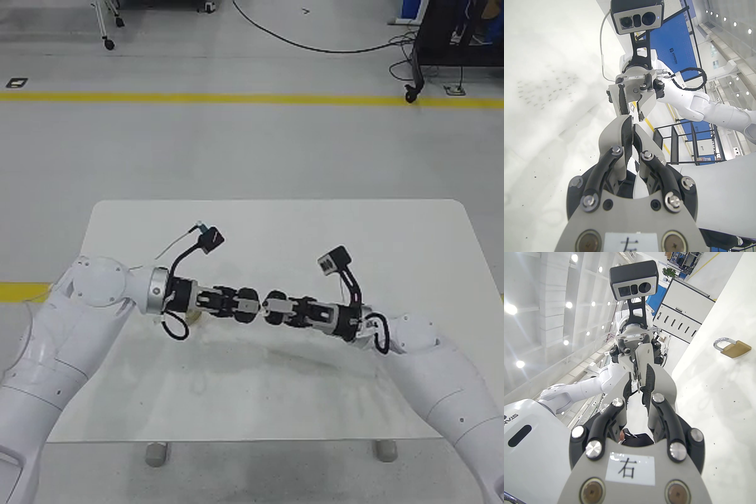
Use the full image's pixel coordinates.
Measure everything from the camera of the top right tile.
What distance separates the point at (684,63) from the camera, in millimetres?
2711 millimetres
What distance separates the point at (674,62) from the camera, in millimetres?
2761 millimetres
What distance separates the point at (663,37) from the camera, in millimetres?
2429 millimetres
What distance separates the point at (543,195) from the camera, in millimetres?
203 millimetres
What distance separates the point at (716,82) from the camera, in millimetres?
5661 millimetres
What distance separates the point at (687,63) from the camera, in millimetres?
2692 millimetres
